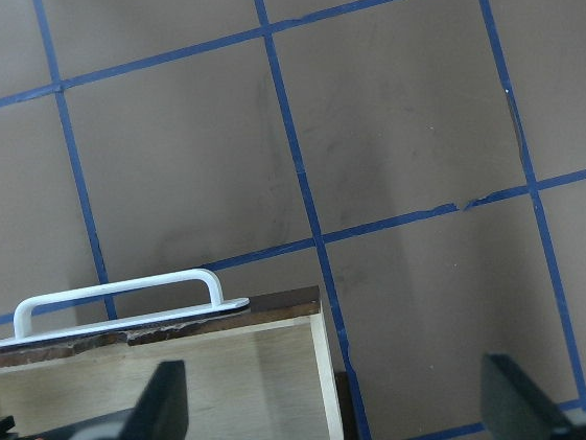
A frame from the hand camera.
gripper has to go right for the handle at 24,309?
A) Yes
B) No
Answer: B
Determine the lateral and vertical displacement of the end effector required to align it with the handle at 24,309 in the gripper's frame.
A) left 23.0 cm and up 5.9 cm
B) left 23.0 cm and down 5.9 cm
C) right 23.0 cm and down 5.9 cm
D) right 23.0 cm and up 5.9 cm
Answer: B
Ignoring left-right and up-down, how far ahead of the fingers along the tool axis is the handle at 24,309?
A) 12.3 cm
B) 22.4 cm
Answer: B
